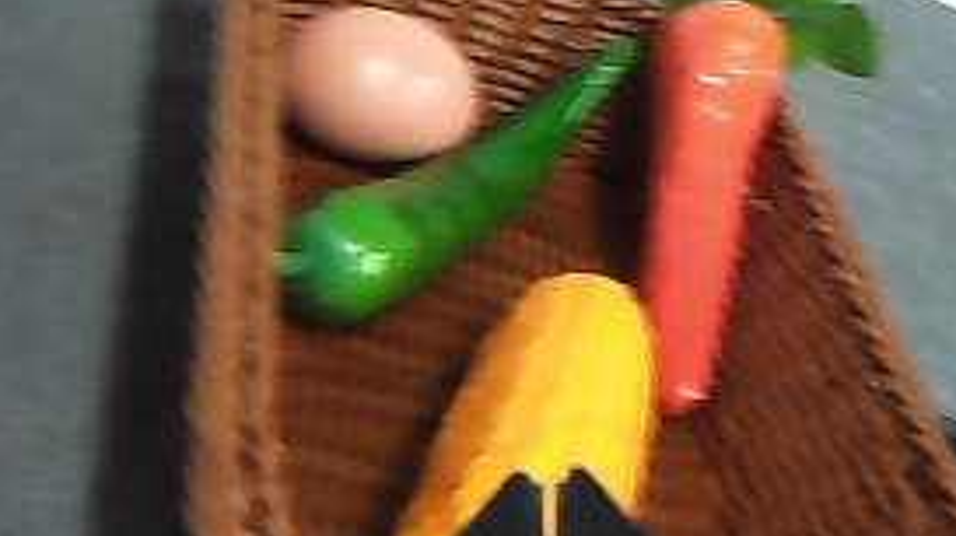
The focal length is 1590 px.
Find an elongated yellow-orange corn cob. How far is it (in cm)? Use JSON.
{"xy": [534, 425], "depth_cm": 33.9}
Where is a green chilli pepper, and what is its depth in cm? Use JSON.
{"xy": [428, 208], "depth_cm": 41.1}
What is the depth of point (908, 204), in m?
0.693
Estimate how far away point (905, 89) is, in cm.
80.8
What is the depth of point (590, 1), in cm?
52.9
